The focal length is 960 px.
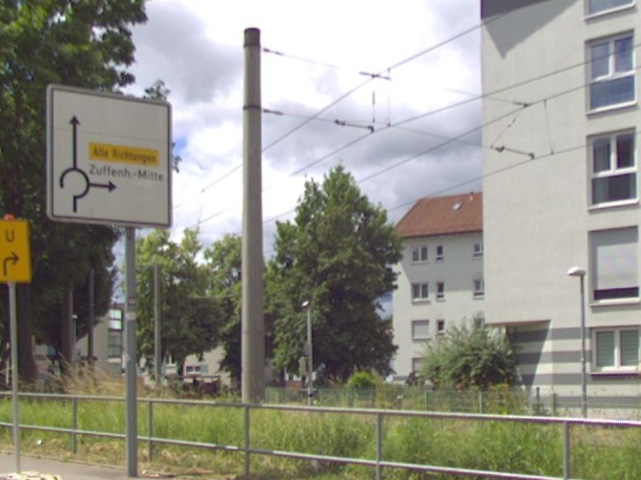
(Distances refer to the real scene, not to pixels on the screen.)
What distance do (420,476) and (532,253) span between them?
19994 millimetres

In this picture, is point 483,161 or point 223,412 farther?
point 483,161

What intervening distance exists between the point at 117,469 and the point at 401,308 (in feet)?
198

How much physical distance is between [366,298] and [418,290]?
18548mm

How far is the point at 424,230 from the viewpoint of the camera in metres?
72.1

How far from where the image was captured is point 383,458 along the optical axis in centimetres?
910

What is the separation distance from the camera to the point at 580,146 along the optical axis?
93.5 feet

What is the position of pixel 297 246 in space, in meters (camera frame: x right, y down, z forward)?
(-1.46, 0.44, 59.38)

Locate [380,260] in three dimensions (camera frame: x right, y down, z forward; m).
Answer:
(3.77, 1.32, 61.28)

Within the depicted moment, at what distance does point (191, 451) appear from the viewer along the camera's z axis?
12.6 metres

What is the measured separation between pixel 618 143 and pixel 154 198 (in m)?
19.7

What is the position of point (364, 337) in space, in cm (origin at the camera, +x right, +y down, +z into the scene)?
(231, 509, 5110)

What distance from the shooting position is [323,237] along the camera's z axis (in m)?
52.8

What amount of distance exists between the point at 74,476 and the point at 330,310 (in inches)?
1636

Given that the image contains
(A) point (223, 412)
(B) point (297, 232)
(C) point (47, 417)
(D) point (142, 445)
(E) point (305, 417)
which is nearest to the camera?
(E) point (305, 417)

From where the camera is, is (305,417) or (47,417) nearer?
(305,417)

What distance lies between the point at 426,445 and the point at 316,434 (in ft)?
5.84

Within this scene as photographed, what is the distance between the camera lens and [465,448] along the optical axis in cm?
949

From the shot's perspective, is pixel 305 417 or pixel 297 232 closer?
pixel 305 417

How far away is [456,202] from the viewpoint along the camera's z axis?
76158 millimetres

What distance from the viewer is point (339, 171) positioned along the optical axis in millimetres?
63977

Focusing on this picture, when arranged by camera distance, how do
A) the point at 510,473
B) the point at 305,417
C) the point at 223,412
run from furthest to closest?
1. the point at 223,412
2. the point at 305,417
3. the point at 510,473

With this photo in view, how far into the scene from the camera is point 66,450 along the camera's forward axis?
14233 millimetres
